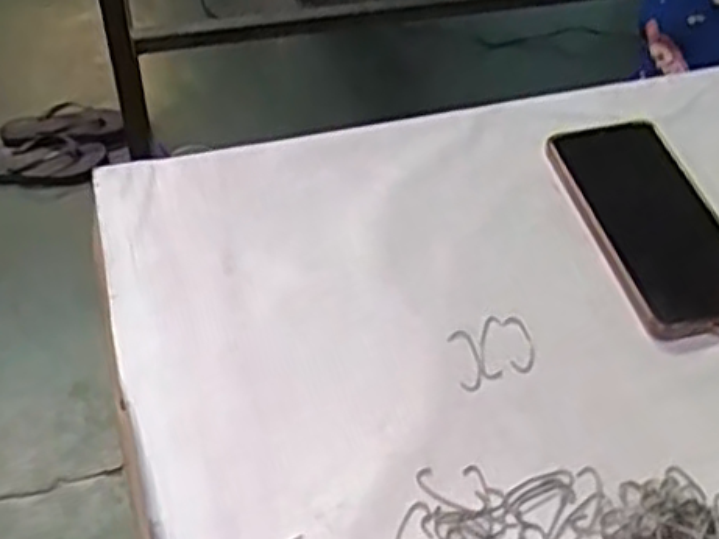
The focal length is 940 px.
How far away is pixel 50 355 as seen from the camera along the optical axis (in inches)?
57.71

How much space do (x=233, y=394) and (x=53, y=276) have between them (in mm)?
1132

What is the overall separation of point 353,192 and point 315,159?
3.7 cm

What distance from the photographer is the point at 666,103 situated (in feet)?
2.270

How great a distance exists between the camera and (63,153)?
5.775ft

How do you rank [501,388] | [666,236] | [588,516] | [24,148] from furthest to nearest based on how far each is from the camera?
[24,148] > [666,236] > [501,388] > [588,516]

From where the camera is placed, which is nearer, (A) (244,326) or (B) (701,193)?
(A) (244,326)

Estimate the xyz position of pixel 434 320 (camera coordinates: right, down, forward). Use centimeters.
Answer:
(4.3, 2.9, 54.4)

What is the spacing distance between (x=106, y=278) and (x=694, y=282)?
0.351 metres

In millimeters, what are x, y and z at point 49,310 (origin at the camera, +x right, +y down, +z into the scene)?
(-499, 66, 1506)

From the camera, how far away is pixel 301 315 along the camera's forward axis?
538 millimetres

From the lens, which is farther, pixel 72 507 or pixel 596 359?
pixel 72 507

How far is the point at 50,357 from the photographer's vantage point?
146.4cm

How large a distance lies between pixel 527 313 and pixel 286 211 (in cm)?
16.2

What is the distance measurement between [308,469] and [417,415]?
0.218ft

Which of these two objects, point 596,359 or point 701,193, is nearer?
point 596,359

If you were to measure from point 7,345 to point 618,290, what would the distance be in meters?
1.162

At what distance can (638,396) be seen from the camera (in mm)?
522

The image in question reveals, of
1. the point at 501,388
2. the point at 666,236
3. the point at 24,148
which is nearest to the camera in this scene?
the point at 501,388

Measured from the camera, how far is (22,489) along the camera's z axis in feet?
4.410

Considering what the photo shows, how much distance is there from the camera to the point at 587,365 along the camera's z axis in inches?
20.95

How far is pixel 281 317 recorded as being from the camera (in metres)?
0.536

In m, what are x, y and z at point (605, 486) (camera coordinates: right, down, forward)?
(0.125, 0.110, 0.483)
